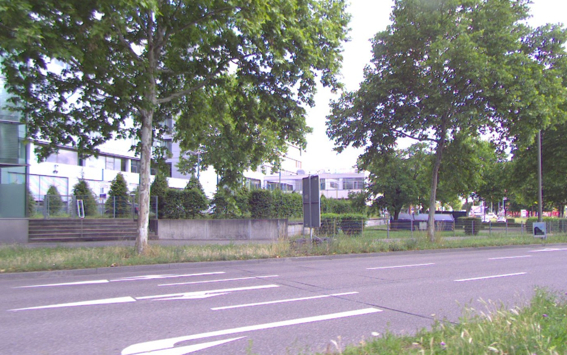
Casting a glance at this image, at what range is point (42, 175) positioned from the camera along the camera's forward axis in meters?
19.7

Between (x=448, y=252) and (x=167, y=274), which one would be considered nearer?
(x=167, y=274)

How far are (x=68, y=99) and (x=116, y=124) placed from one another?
1.89 metres

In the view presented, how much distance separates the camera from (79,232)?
2050cm

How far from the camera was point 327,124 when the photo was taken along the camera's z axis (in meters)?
15.8

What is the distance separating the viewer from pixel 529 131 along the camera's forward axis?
22.0 meters

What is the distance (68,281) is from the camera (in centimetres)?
916

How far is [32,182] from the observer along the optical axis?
63.8 feet

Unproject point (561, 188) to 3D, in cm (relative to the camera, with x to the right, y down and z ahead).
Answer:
(3395, 137, 5080)

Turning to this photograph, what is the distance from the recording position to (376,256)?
14653mm

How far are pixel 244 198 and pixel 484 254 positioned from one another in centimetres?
1438

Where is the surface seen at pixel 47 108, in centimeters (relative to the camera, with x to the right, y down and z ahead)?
(-1172, -327, 2020)

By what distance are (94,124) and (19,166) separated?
6.64m

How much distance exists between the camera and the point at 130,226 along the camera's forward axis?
22161mm

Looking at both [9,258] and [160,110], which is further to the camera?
[160,110]

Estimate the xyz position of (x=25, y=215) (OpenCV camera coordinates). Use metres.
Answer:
(-12.41, 1.76, 19.15)

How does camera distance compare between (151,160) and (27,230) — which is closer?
(27,230)

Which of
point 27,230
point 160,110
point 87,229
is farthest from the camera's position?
point 87,229

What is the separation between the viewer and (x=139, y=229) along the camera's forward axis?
72.7 ft

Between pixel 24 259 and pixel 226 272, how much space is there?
5.69 meters

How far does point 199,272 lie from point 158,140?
361 inches

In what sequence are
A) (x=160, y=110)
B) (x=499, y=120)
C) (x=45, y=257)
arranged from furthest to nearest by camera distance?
(x=499, y=120) > (x=160, y=110) > (x=45, y=257)

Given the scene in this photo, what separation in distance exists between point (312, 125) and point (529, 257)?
8921 millimetres
